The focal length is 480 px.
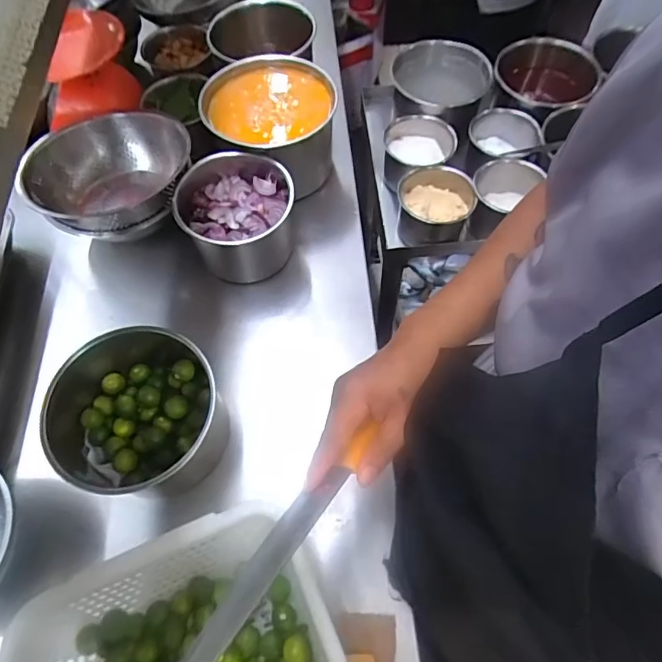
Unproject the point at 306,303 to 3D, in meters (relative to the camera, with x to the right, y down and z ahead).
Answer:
(-0.035, -0.039, 0.688)

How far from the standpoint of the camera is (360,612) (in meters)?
0.50

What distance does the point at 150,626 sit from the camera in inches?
18.57

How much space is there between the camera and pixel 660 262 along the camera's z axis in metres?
0.23

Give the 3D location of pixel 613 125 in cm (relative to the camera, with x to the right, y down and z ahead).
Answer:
(15.2, -11.0, 25.8)

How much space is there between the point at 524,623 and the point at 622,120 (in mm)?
278

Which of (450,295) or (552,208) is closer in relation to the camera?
(552,208)

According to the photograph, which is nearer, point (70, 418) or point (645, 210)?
point (645, 210)

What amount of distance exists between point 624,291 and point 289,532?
0.847ft

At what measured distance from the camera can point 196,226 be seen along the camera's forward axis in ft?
2.12

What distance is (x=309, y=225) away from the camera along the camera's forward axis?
73.5 cm

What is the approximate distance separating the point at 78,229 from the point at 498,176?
0.65 meters

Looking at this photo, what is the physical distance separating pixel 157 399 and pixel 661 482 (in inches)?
19.27

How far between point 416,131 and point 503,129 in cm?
15.3

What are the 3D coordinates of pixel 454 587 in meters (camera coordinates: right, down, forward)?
(0.074, 0.154, 0.288)

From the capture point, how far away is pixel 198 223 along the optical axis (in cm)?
65.2

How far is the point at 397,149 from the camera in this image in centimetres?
87.6

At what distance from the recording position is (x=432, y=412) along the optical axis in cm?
31.0

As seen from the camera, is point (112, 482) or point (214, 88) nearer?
point (112, 482)

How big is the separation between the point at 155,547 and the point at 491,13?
3.988ft

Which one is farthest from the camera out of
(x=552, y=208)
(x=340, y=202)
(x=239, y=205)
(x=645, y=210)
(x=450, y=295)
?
(x=340, y=202)

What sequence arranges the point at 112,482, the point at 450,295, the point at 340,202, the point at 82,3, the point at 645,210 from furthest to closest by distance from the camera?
the point at 82,3
the point at 340,202
the point at 112,482
the point at 450,295
the point at 645,210

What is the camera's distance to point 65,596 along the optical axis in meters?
0.43
